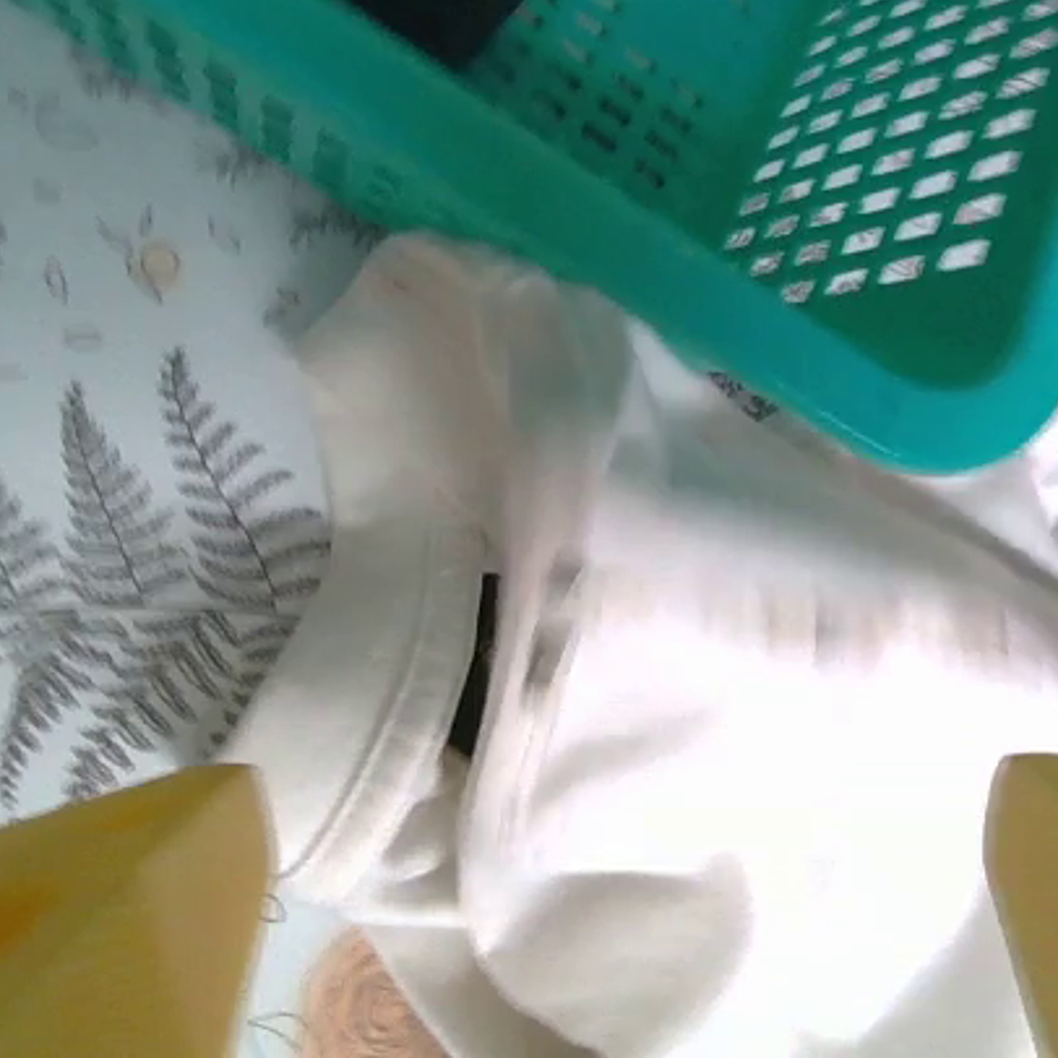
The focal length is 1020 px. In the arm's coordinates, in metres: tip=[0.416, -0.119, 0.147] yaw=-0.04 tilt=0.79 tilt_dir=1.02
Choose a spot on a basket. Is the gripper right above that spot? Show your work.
Basket: pixel (824, 108)
Going straight down, the gripper lands at: (403, 744)
Error right in the image: about 0.100 m
Error up in the image: about 0.143 m
Image right, in the arm's axes = (cos(yaw), sin(yaw)) = (cos(-0.04), sin(-0.04)) = (0.999, -0.040)
Image up, in the arm's axes = (-sin(yaw), cos(yaw)) = (0.040, 0.999)
Move = error right * image right + error up * image up = 0.100 * (0.999, -0.040) + 0.143 * (0.040, 0.999) = (0.106, 0.139) m
Target = tip + move = (0.416, -0.119) + (0.106, 0.139) = (0.522, 0.020) m
Distance to move = sqrt(0.106^2 + 0.139^2) = 0.175 m
Lined up (within 0.02 m)? 0.175 >= 0.02, so no
